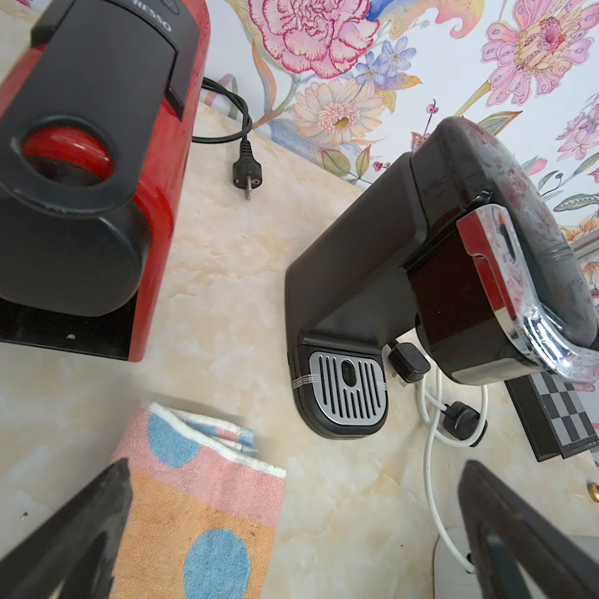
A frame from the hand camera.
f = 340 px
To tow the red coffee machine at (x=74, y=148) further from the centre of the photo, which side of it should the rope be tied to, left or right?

left

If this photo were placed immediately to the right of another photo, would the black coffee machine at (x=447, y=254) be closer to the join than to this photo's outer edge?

no

